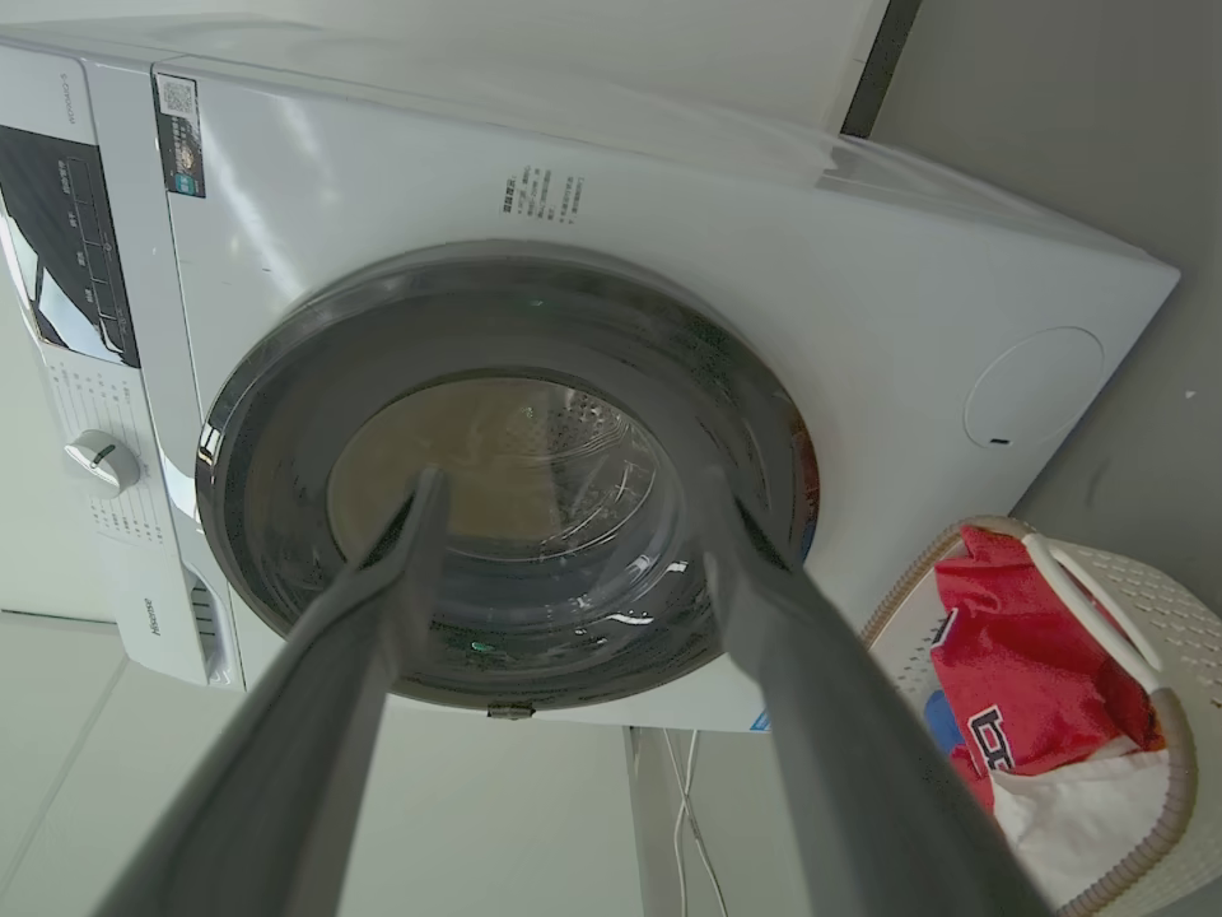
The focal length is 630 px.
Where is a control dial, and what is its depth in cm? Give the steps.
Position in the image: (106, 462)
Endpoints: (82, 435), (123, 490)
Size in pixels = √((123 − 82)² + (490 − 435)²) = 69 px
Actual size ≈ 5.2 cm
Depth = focal length × actual size / size in pixels = 630 × 5.2 / 69 = 47.5 cm
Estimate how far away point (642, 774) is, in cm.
146.6
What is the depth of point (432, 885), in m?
1.198
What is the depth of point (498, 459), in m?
0.548
